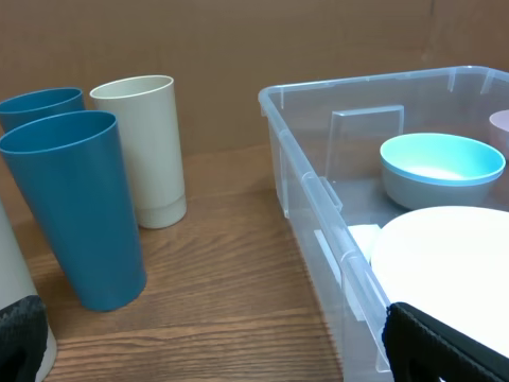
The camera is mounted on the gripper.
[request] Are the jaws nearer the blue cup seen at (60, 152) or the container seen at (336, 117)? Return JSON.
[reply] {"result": "blue cup"}
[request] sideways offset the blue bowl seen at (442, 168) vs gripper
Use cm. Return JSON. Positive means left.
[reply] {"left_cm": -27.3}
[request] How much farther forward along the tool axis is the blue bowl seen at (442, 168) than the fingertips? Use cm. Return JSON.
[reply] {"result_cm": 31.7}
